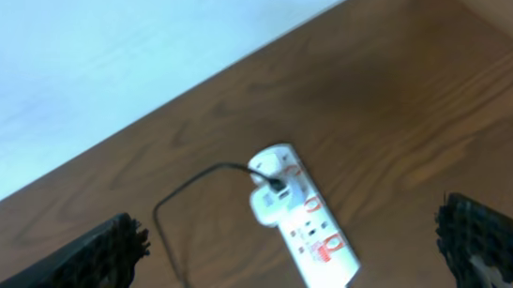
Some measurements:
What is the projected distance from the fingertips to the white adapter at pixel (293,209) along the approach direction? (Unit: cm)
23.0 centimeters

The white adapter at pixel (293,209): left or right of the hand?
right

